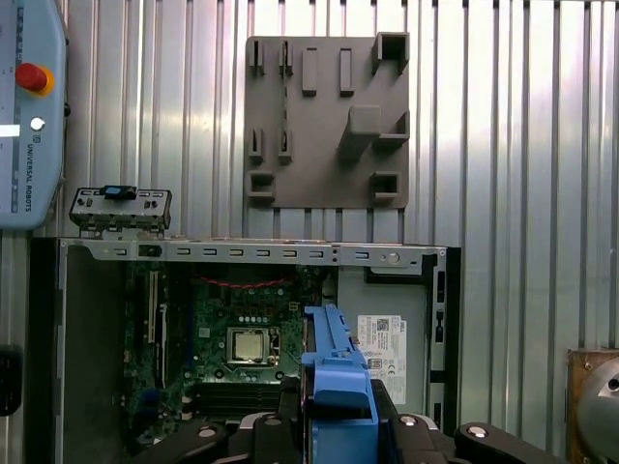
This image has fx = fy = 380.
width of the grey holder plate located at <327, 120>: 20.1 centimetres
Distance (the motherboard located at <214, 331>, the grey holder plate located at <327, 120>): 29.8 centimetres
the grey holder block located at <362, 130> range from camera: 34.4 centimetres
